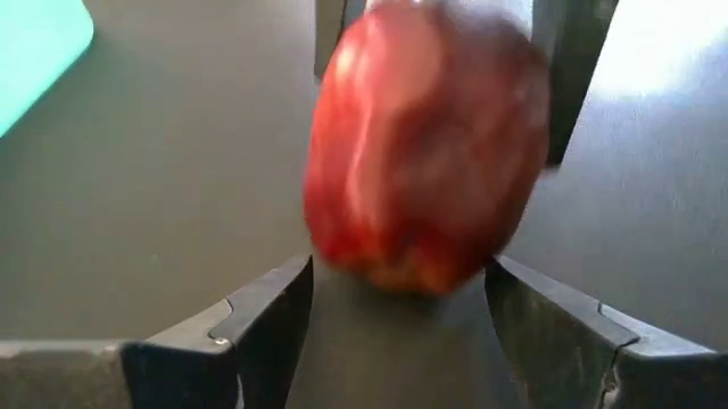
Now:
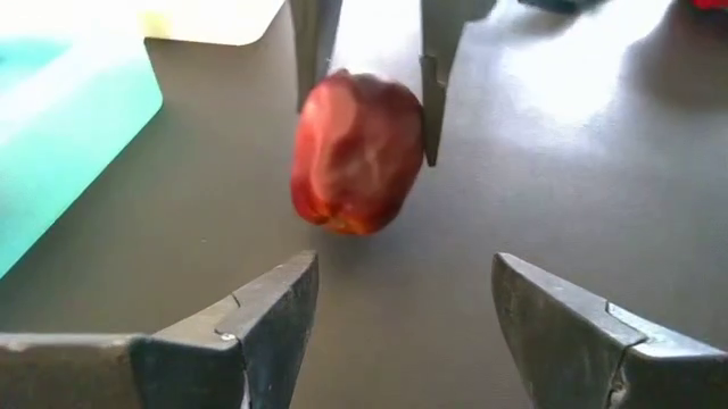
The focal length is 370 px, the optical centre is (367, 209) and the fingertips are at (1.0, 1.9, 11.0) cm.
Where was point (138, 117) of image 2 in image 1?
[61, 50]
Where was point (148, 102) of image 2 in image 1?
[73, 31]
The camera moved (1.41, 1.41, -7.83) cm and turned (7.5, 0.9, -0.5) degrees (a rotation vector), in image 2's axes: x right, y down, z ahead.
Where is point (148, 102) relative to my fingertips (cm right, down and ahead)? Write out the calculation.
In image 1: (73, 31)
Lens distortion: small
Without the rotation = (73, 31) rotated by (-7.5, -0.9, 0.5) degrees = (80, 83)
Shift in x = 80 - 148 = -68 px
Pixels from centre = 80 - 367 = -287 px
Depth = (focal length × move right - pixels from centre × move ahead) / shift = (370 × 1.41 - (-287) × (-7.83)) / (-68) = (521.7 - 2247.21) / (-68) = -1725.51 / (-68) = 25.4 cm
Right of the camera ≈ -15.2 cm
Down from the camera ≈ -7.4 cm
From the fingertips = (right, down, depth) - fingertips = (-15.2, -7.4, 25.4) - (1.0, 1.9, 11.0) = (-16.2, -9.3, 14.4) cm
Between the fingers? no
